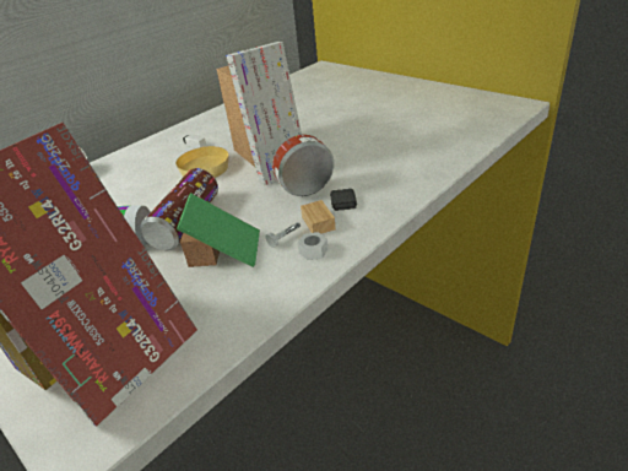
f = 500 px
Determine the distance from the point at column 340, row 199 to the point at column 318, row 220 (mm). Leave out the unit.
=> 67
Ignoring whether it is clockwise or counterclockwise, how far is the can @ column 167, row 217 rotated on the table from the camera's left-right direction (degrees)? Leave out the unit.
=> 75
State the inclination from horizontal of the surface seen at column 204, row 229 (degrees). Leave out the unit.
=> 40
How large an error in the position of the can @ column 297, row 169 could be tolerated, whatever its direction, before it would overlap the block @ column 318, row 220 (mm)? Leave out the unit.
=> 44
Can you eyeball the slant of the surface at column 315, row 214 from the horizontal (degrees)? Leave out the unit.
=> 1
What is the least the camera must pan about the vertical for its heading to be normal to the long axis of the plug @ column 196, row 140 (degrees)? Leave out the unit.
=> 33
